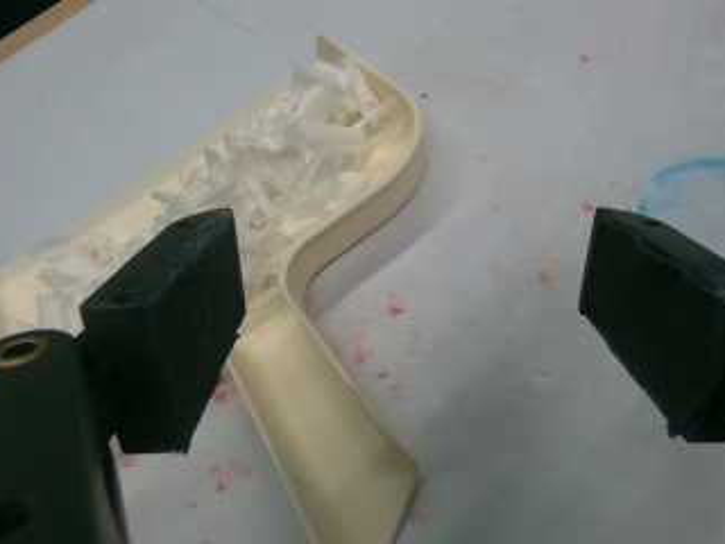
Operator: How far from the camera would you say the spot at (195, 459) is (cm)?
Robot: 14.4 cm
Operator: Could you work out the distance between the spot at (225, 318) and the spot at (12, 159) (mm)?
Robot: 235 mm
